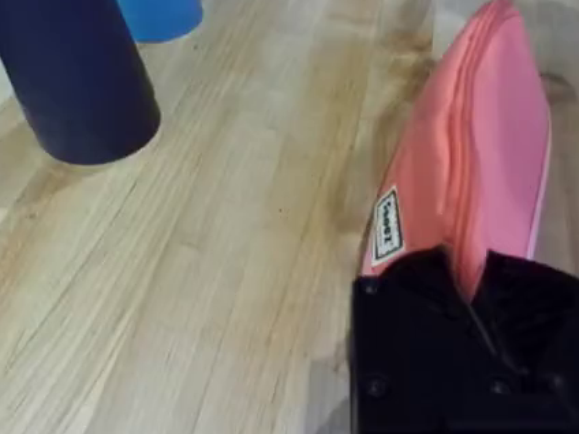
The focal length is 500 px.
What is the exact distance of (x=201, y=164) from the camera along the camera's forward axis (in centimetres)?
31.6

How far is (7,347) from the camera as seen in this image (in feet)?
0.819

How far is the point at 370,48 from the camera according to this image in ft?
1.272

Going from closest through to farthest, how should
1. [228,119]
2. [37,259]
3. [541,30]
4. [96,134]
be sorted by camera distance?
[37,259] < [96,134] < [228,119] < [541,30]

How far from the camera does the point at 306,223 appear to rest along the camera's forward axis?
11.43 inches

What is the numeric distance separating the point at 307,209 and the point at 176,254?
78 millimetres

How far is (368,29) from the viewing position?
1.320 feet

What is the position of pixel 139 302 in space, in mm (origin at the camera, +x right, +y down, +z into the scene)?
(-75, 43, 263)

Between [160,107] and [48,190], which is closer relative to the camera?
[48,190]

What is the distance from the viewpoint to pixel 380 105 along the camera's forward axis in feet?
1.148

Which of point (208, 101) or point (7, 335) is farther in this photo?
point (208, 101)

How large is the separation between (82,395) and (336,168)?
184mm

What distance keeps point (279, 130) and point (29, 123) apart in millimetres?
147

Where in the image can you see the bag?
(488, 145)

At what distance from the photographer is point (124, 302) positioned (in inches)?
10.34

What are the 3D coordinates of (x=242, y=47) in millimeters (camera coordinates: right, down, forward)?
(-35, -130, 386)

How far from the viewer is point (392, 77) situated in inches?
14.49

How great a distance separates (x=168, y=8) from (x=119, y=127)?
4.80 inches
